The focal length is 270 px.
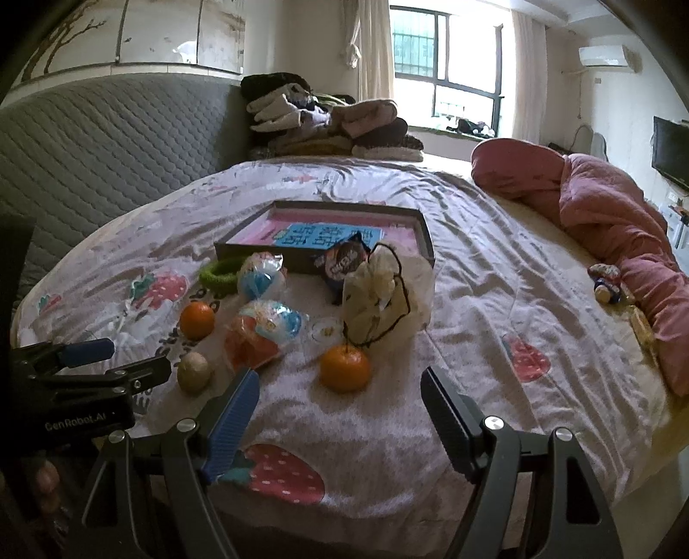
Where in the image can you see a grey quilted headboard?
(108,142)

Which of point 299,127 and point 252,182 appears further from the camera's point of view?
point 299,127

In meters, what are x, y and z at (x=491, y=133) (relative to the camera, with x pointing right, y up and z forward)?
(1.845, 2.082, 2.393)

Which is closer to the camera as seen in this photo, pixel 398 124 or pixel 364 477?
pixel 364 477

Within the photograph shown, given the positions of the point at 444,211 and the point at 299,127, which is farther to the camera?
the point at 299,127

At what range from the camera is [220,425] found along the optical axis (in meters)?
0.072

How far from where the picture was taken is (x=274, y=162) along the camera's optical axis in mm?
1001

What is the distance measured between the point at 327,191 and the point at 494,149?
676 mm

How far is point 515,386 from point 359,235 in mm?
229

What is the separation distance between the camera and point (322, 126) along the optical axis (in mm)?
1277

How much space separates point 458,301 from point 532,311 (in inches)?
4.35

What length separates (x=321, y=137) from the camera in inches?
50.06

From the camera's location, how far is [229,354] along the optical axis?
195 mm

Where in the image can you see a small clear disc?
(325,330)

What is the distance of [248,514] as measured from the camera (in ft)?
0.418

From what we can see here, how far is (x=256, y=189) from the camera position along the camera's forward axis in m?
0.671

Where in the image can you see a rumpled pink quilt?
(603,215)

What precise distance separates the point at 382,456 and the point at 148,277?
380 millimetres

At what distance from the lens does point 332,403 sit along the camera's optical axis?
18.8 cm

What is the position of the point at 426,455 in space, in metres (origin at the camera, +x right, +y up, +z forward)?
(0.059, -0.106, 0.153)
